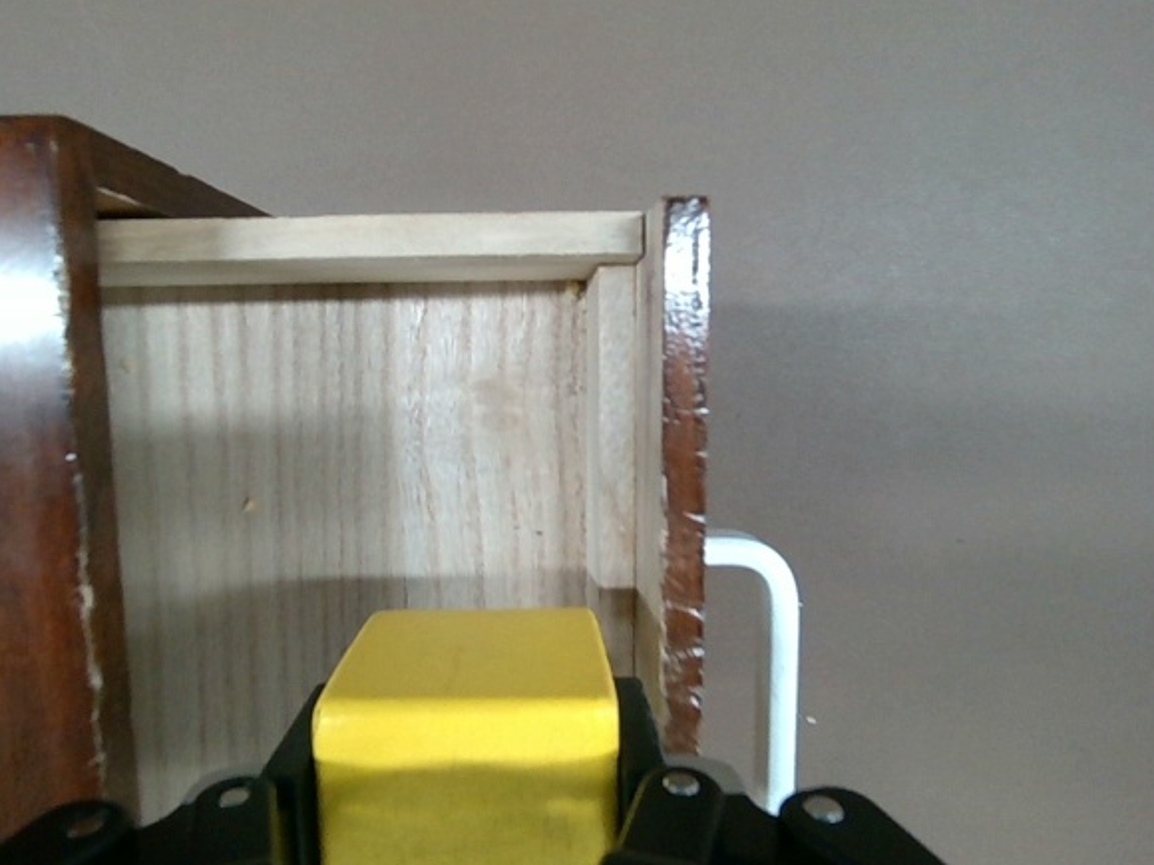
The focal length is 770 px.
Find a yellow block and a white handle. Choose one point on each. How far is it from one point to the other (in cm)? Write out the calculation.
Yellow block: pixel (464, 748), depth ≈ 12.4 cm
White handle: pixel (776, 643), depth ≈ 20.0 cm
Offset across the image ≈ 7.5 cm
Depth offset = 20.0 − 12.4 = 7.6 cm
Total distance = √(offset across the image² + depth offset²) = √(7.5² + 7.6²) = 10.7 cm
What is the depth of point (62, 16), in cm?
33.0
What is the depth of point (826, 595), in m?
0.346
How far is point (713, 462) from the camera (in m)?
0.342
